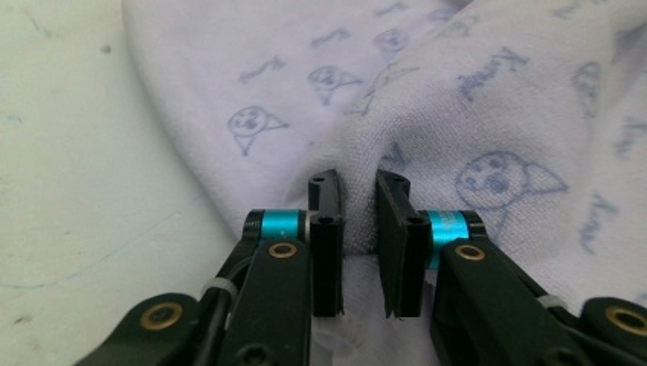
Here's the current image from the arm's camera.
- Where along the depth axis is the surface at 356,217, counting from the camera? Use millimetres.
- 105 mm
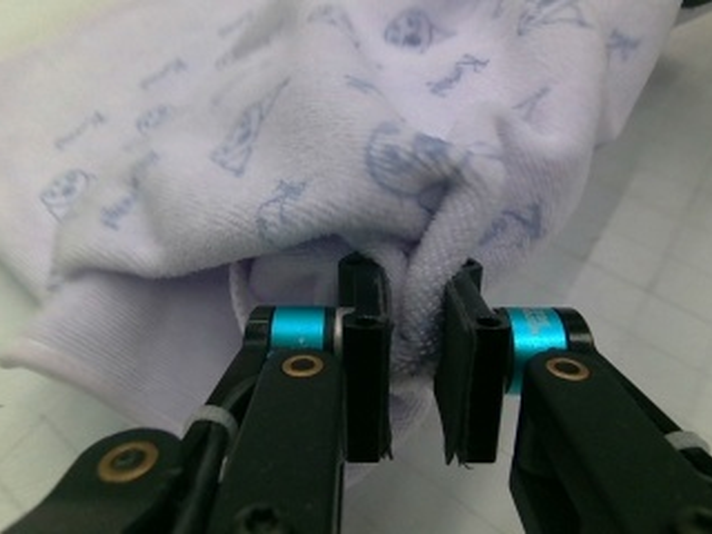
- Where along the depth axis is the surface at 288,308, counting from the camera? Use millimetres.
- 88 mm
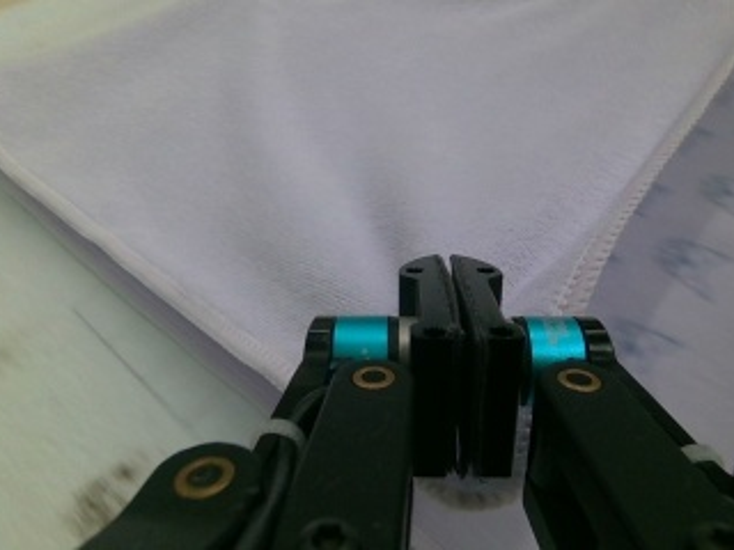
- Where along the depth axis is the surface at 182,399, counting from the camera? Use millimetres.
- 170 mm
